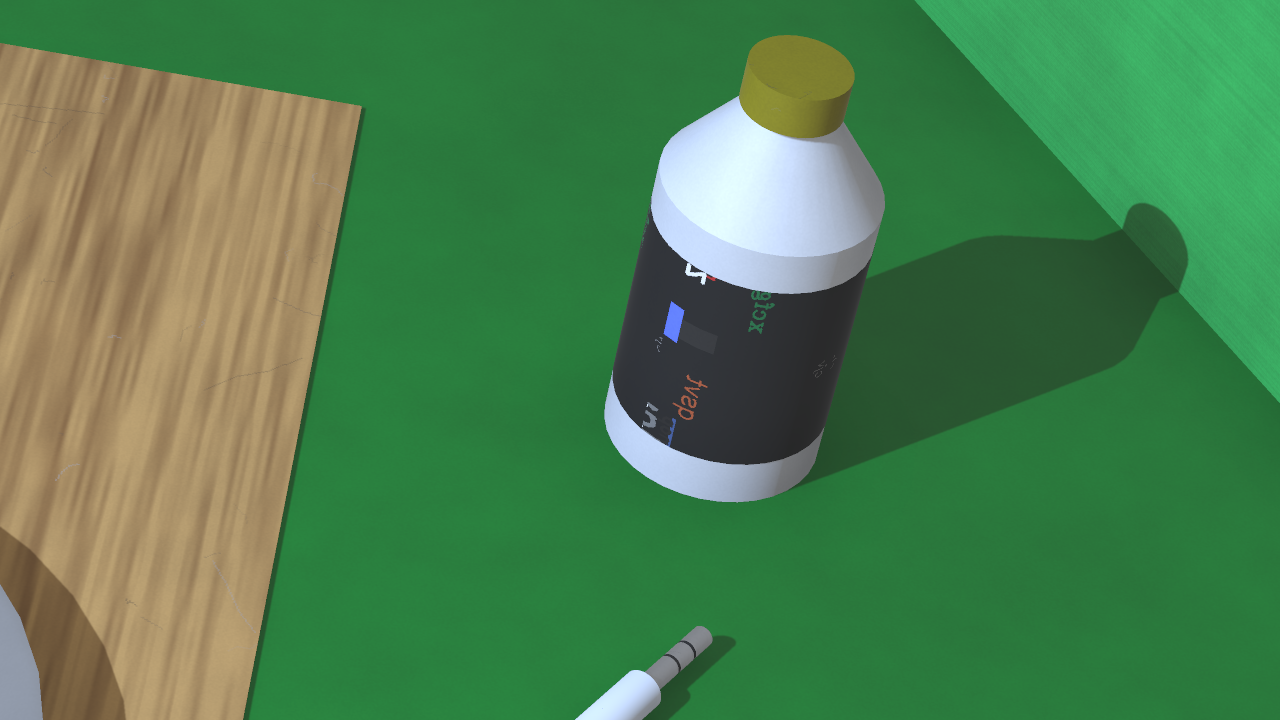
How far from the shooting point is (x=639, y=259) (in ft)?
3.47

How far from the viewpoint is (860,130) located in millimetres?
1231

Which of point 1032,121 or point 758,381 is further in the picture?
point 1032,121

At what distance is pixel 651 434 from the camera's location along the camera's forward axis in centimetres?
107.1

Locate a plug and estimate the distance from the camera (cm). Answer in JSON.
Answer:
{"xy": [647, 684], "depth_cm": 99.9}

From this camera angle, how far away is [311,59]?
47.54 inches

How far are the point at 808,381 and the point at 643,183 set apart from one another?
0.15 meters

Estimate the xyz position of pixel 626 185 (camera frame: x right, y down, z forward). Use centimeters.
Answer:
(-0.4, -5.6, 118.6)

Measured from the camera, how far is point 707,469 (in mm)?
1070

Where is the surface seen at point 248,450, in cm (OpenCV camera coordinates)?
(-11.2, 2.6, 105.7)

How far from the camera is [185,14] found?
1214 mm

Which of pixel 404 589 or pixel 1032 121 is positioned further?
pixel 1032 121

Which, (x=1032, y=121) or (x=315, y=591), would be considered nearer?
(x=315, y=591)

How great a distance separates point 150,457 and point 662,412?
5.78 inches

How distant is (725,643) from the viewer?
103.3 centimetres

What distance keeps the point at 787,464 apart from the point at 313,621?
0.504ft

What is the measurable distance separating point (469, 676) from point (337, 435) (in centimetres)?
10.0

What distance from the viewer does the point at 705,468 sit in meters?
1.07
